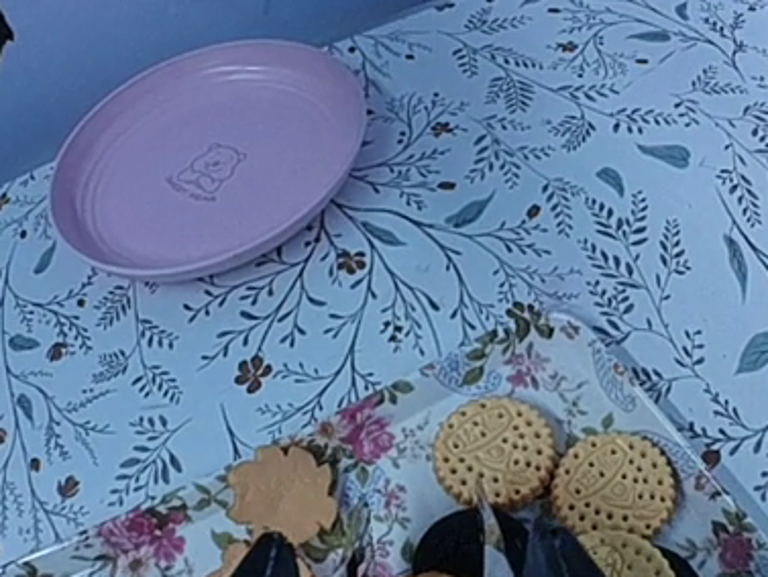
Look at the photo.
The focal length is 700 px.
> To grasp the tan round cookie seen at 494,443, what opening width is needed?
46 mm
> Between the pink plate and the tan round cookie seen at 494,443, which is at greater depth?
The pink plate
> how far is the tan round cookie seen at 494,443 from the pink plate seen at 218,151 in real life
249 mm
